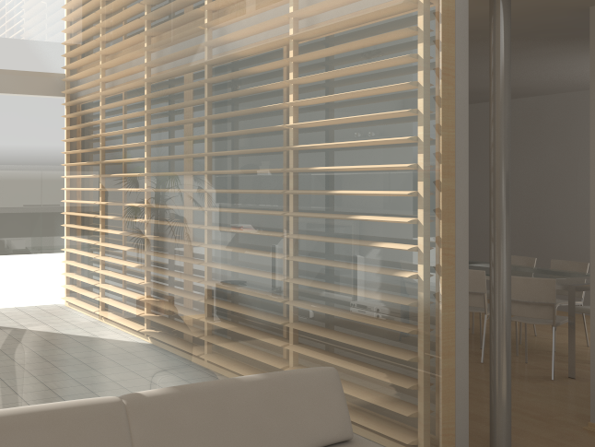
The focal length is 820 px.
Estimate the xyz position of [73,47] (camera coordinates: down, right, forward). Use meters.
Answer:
(-0.74, -0.95, 3.41)

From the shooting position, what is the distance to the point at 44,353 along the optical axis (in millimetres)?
3408

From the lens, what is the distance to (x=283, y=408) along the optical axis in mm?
3030

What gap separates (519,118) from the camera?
1071 centimetres

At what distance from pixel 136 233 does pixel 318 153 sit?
3.37 ft

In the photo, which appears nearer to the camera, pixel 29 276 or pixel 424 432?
pixel 29 276

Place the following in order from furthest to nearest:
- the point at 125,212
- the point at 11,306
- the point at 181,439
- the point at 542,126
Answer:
1. the point at 542,126
2. the point at 125,212
3. the point at 11,306
4. the point at 181,439

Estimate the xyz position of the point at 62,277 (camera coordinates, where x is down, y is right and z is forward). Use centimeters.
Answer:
(23, -99, 343)

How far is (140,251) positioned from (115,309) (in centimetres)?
27

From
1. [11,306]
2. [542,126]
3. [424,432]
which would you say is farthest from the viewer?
[542,126]

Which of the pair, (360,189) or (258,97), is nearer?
(258,97)

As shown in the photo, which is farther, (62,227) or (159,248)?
(159,248)

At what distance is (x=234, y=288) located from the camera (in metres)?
3.87

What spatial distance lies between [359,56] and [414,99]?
1.37 ft

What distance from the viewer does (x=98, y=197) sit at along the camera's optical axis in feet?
11.5

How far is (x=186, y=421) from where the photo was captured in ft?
9.29

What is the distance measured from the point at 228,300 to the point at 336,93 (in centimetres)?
118

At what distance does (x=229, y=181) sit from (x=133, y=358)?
0.91 metres

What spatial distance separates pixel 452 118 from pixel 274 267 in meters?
1.39

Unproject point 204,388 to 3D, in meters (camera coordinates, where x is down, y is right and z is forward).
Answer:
(0.58, -0.33, 2.93)

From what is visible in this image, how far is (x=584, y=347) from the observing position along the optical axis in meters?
7.95

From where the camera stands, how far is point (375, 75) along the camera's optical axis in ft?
14.0

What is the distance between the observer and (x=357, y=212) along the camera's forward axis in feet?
13.9
